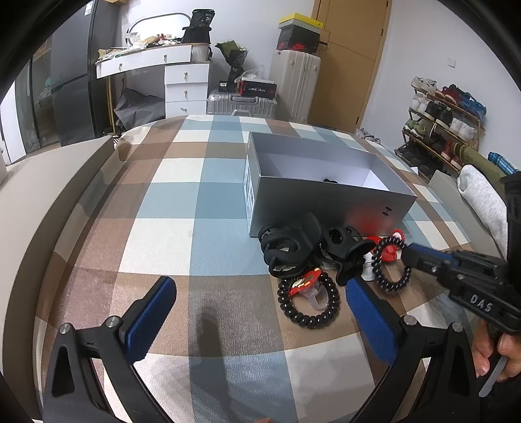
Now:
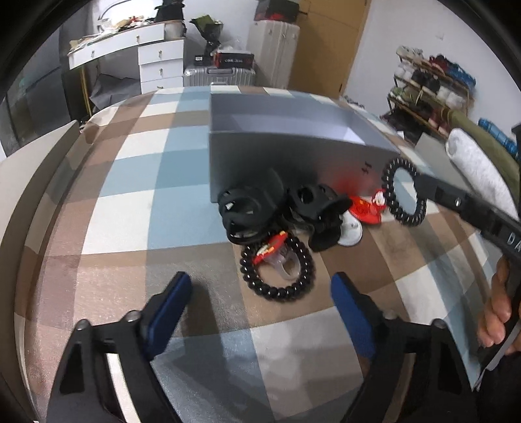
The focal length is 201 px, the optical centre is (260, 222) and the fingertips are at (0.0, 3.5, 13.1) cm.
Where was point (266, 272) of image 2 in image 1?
[299, 302]
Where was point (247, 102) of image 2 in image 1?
[283, 144]
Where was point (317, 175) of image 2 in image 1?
[344, 217]
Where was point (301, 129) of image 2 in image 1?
[331, 173]
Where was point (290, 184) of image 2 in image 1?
[323, 226]
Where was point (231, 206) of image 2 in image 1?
[271, 243]
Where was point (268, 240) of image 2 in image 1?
[303, 275]
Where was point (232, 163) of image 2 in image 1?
[273, 204]
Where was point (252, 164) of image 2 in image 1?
[292, 207]
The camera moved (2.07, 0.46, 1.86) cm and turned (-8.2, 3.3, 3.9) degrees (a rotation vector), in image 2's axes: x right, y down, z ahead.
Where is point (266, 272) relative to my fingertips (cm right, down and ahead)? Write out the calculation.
Match in image 1: (299, 302)
Lens distortion: too large to triangulate
Depth ≈ 13.3 cm
Right of the camera = (x - centre x) × depth / focal length = (266 - 260) × 13.3 / 201 = 0.4 cm
Down from the camera = (y - centre y) × depth / focal length = (272 - 222) × 13.3 / 201 = 3.3 cm
From the fingertips = (right, down, depth) - fingertips = (0.4, 3.3, 13.3) - (0.0, 3.5, 13.1) = (0.4, -0.2, 0.2) cm
Between the fingers? yes
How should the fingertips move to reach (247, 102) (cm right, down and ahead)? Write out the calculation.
Match in image 1: (283, 144)
Lens distortion: too large to triangulate
Depth ≈ 17.8 cm
Right of the camera ≈ -1.3 cm
Down from the camera ≈ -12.2 cm
From the fingertips = (right, down, depth) - fingertips = (-1.3, -12.2, 17.8) - (0.0, 3.5, 13.1) = (-1.3, -15.7, 4.7) cm
Between the fingers? no
